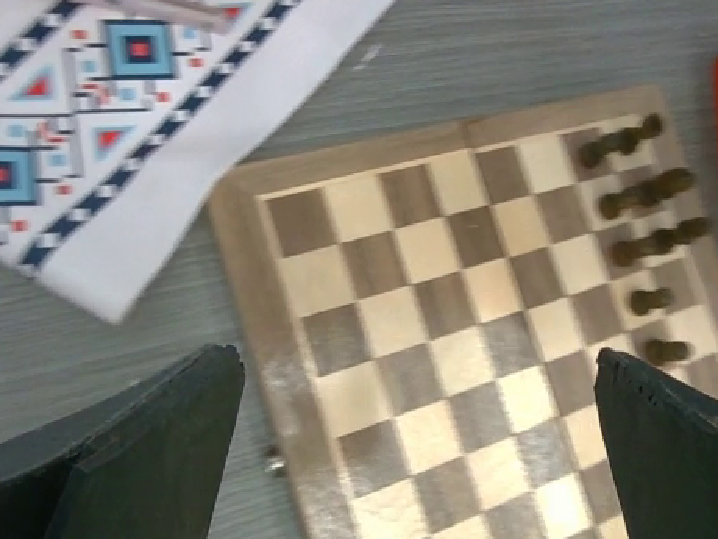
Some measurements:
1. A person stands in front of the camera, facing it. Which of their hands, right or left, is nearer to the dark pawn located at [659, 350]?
left
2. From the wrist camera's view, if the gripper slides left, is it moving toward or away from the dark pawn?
away from
